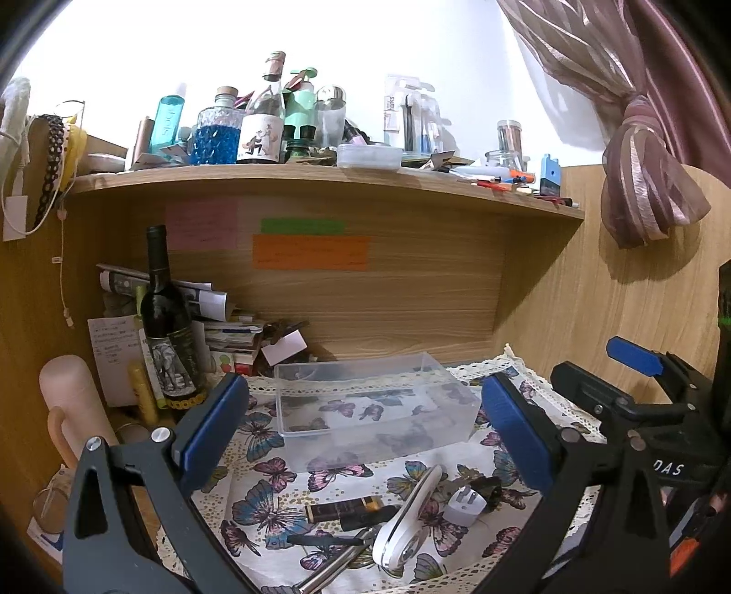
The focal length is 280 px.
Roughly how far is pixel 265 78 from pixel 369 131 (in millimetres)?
251

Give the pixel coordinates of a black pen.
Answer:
(320, 540)

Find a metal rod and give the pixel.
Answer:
(329, 569)

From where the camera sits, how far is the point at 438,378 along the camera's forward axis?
0.430m

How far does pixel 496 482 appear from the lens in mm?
267

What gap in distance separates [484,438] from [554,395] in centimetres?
18.1

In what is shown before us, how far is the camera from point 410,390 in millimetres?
485

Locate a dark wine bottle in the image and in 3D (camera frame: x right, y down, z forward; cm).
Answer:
(167, 320), at (-24.2, 3.0, 28.0)

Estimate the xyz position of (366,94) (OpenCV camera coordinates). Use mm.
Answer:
(0, -388, 443)

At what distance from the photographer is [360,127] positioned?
0.460 meters

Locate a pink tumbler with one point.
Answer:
(69, 402)

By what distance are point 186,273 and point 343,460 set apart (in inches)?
16.04

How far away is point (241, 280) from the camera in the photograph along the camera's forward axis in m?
0.468

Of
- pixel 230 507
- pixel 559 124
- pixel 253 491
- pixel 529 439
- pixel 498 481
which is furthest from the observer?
pixel 559 124

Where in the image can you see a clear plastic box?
(373, 402)

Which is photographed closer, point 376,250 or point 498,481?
point 498,481

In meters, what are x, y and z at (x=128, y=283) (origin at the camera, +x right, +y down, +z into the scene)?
(-0.339, -0.017, 0.293)

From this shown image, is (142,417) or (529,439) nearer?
(529,439)

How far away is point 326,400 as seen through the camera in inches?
17.26

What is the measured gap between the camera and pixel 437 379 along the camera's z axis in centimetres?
43.4

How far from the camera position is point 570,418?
0.358 metres

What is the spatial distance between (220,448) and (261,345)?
0.375m

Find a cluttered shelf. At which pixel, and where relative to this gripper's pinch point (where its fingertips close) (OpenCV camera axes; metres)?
(320, 176), offset (-0.045, -0.152, 0.126)
